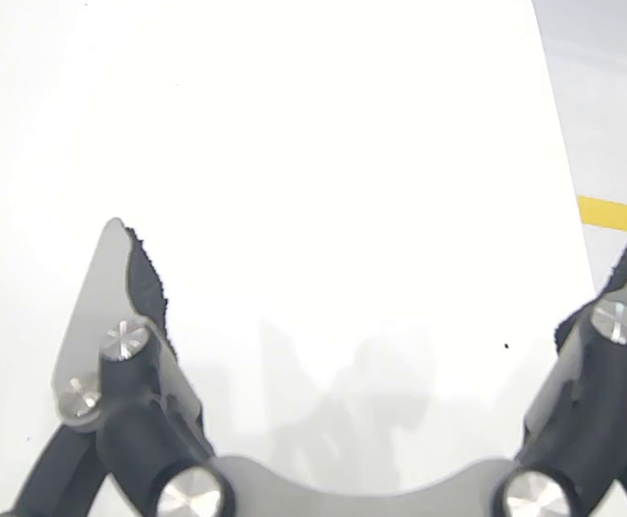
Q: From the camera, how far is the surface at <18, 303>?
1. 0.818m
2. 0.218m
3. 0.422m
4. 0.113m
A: 2
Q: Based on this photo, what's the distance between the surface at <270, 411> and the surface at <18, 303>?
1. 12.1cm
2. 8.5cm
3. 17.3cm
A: 1
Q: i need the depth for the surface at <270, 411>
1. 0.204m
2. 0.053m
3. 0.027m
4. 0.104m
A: 1
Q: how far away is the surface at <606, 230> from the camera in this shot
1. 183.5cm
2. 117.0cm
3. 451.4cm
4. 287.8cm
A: 2
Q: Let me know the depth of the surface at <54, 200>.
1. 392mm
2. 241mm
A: 2
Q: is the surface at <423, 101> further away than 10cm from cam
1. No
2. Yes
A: 2
